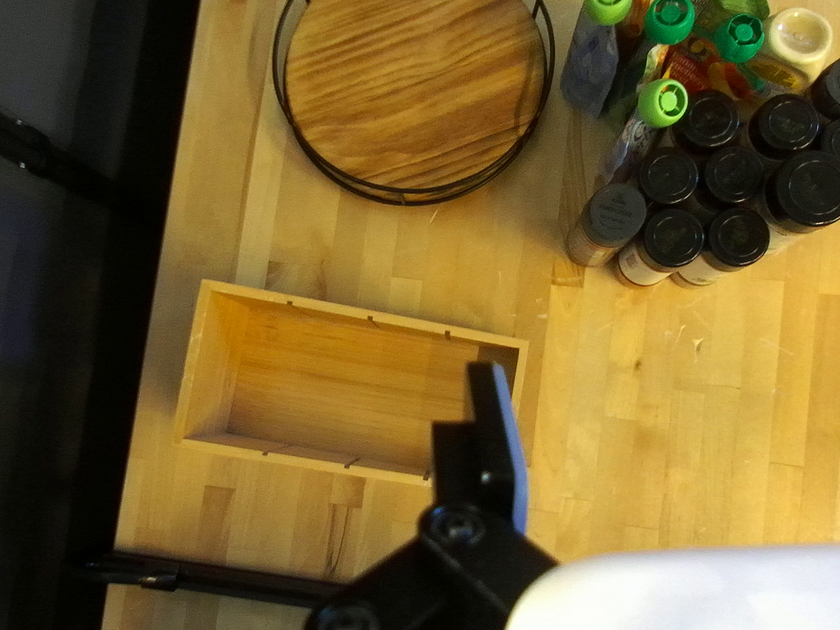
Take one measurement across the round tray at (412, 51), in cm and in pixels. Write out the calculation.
Actual size ≈ 24.7 cm
Edges: (273, 76), (552, 76)
Size in the image = 552 − 273 = 279 px
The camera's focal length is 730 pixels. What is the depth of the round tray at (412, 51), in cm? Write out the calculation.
Depth = focal length × actual size ÷ size in the image = 730 × 24.7 ÷ 279 = 64.6 cm
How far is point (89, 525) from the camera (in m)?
0.861
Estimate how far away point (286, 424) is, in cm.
63.8
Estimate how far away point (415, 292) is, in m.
0.649
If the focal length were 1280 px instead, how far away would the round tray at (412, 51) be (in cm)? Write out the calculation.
Depth = focal length × actual size ÷ size in the image = 1280 × 24.7 ÷ 279 = 113.3 cm
